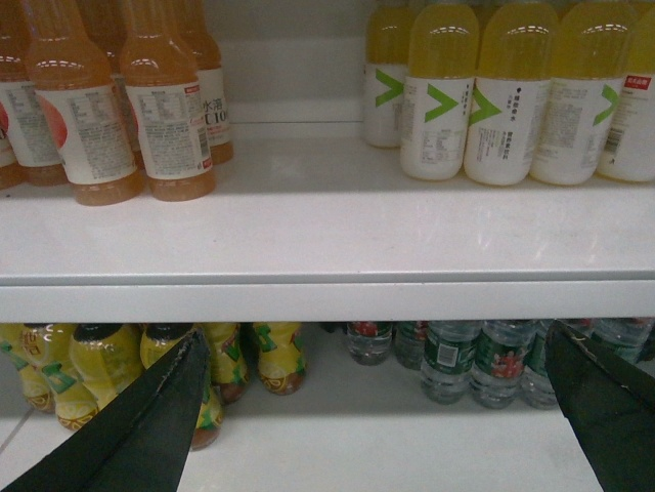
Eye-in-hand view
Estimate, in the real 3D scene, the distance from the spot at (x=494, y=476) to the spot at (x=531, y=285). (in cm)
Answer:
About 28.9 cm.
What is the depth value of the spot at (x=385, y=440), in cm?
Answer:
Close to 50.0 cm.
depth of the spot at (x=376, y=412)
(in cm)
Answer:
It's 53.4 cm away.
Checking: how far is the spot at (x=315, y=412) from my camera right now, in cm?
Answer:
It's 53.6 cm away.
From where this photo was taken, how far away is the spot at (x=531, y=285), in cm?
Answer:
I'd say 28.6 cm.
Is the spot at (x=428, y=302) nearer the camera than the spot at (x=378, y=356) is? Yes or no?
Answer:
Yes
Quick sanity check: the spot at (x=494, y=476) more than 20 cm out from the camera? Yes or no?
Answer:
Yes
